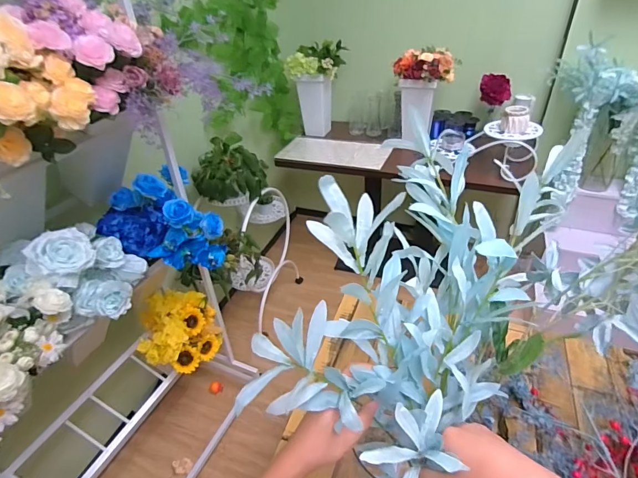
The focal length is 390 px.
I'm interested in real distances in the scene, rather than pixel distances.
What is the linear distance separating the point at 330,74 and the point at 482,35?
746 millimetres

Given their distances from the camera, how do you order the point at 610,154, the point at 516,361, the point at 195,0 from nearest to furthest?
the point at 516,361 < the point at 195,0 < the point at 610,154

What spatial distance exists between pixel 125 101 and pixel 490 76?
1512 millimetres

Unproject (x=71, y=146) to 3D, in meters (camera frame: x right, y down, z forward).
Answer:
(-0.500, -0.186, 0.780)

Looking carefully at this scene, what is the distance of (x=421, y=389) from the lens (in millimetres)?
426

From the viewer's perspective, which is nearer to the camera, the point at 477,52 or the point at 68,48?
the point at 68,48

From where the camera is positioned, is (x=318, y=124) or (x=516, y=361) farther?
(x=318, y=124)

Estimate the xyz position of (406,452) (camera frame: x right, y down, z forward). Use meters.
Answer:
(0.085, 0.208, 0.375)

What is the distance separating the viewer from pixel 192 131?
1.646 meters

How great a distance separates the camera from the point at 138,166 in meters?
1.126

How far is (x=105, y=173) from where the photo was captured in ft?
3.678

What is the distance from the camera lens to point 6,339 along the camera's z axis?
754 millimetres

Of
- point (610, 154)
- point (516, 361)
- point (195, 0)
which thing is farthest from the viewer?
point (610, 154)

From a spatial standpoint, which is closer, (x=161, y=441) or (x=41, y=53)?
(x=41, y=53)

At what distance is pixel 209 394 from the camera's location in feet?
5.420

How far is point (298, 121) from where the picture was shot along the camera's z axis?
6.745 feet

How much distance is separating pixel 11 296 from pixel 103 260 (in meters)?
0.196

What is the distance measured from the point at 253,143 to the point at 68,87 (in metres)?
1.362

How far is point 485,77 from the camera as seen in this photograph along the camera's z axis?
170.9cm

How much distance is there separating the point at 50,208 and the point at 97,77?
1.512ft

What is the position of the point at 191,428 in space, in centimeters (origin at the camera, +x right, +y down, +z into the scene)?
(-52.2, 77.5, 157.9)

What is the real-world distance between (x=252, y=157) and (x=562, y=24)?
1381 millimetres

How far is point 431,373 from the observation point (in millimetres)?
416
